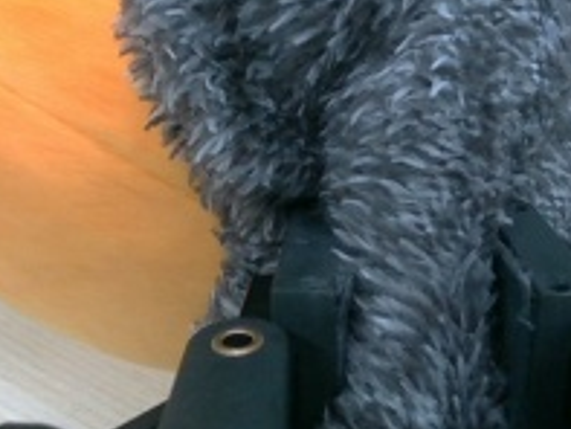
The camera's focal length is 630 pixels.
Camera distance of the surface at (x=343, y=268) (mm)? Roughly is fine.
79 mm.
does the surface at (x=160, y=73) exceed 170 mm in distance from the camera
No.
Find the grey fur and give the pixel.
(x=395, y=71)
